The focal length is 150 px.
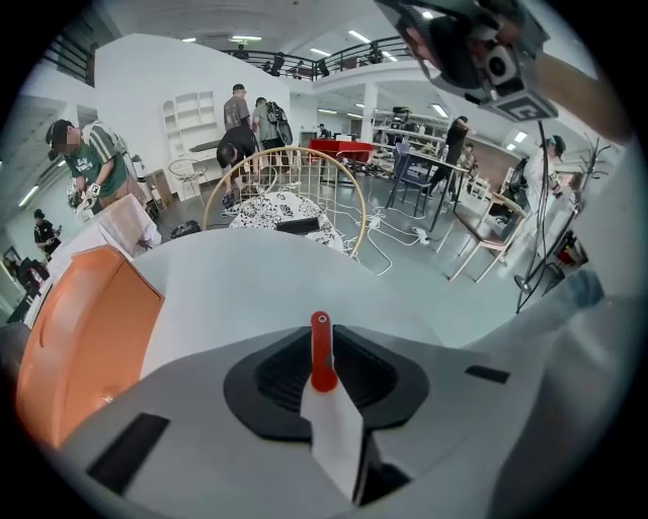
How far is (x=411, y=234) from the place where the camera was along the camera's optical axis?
1473 millimetres

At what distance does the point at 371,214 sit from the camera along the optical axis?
5.680 ft

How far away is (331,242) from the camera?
1.657ft

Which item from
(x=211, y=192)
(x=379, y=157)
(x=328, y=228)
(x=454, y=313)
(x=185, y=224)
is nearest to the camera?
(x=328, y=228)

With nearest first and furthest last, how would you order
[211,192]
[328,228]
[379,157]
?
[328,228] < [211,192] < [379,157]

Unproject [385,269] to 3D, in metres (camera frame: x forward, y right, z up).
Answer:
(1.112, 0.482, -0.107)

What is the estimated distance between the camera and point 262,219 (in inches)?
23.46

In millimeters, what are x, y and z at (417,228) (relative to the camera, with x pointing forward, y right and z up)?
(1514, 1054, 292)

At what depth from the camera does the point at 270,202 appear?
586 millimetres

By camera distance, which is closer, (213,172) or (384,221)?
(384,221)

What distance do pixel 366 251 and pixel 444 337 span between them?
839 millimetres

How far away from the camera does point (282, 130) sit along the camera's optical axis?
2.138 metres

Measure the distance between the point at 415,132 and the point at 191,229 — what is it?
14.880ft

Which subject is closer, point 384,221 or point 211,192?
point 384,221

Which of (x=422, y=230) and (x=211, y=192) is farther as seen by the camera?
(x=211, y=192)

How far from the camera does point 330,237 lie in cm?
51.8

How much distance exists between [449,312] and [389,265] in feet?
1.822

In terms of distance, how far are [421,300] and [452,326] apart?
0.884ft

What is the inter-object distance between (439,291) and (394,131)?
3959 mm

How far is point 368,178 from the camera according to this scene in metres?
2.929

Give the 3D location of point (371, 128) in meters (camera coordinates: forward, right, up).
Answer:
(3.409, 1.359, 3.510)

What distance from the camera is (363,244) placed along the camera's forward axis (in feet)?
4.322

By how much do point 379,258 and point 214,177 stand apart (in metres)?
3.104
